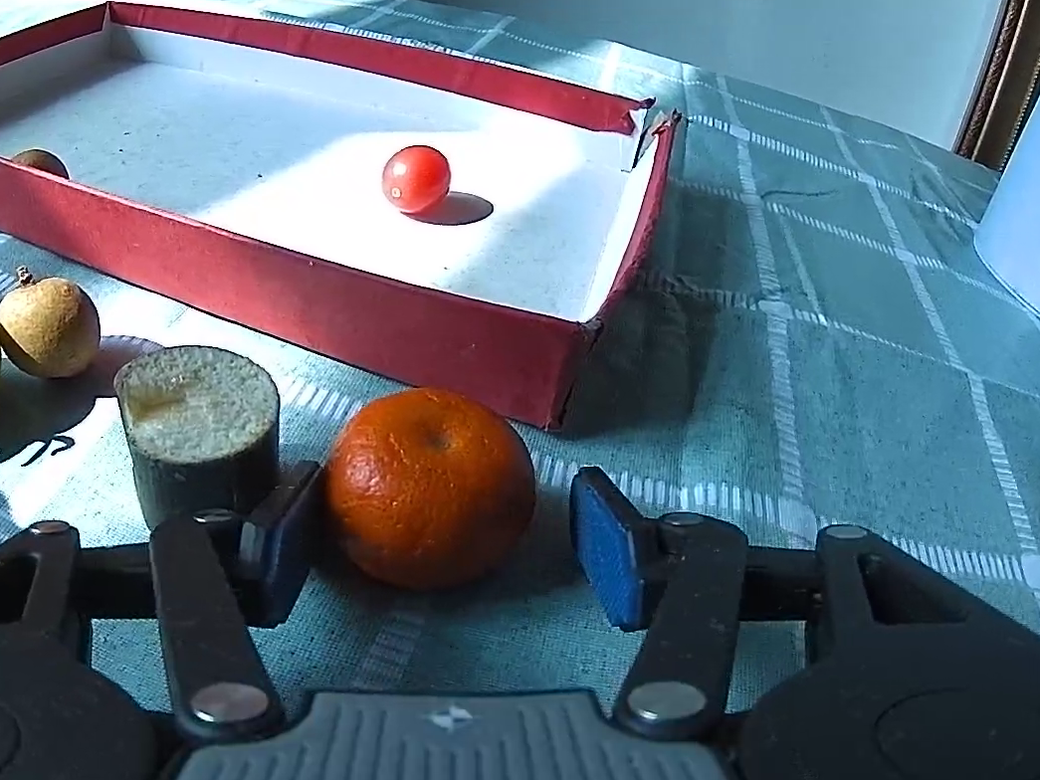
- Sweeping sideways from the photo's centre, which direction gets you to the red-rimmed white tray at pixel (221, 147) before you hit the edge, right or left?
= left
- Suppose the image is rotated 180 degrees. Which of the red cherry tomato at pixel (415, 179) or the tangerine at pixel (426, 476) would end up nearer the bottom edge?
= the red cherry tomato
- Does a band rising from the image's bottom edge touch the red cherry tomato at pixel (415, 179) before it touches the tangerine at pixel (426, 476)?
= no
- To centre the red-rimmed white tray at pixel (221, 147) in the frame, would a right or left pan of the camera help?
= left
